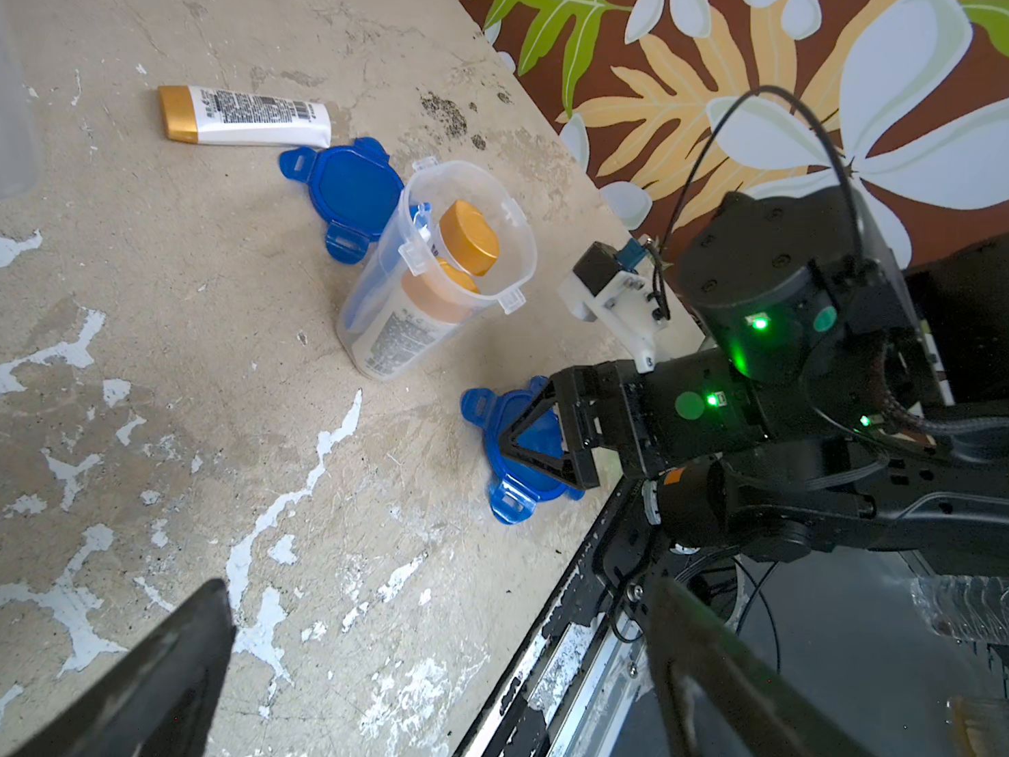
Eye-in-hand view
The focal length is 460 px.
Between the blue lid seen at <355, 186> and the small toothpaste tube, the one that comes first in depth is the small toothpaste tube.
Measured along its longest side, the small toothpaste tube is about 11.7 cm.
